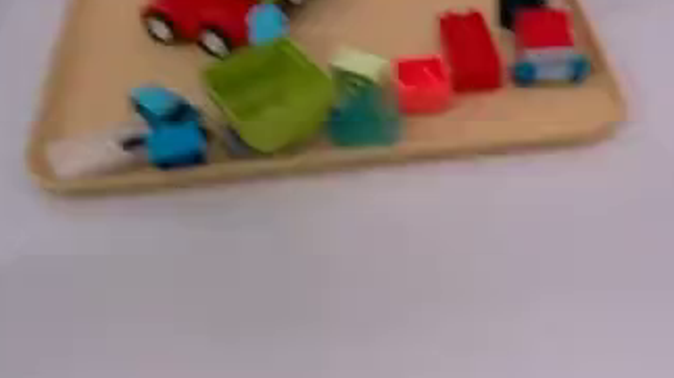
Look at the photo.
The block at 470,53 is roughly 3.2 centimetres across.
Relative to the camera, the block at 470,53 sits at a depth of 53.3 centimetres.
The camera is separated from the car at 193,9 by 58.8 centimetres.
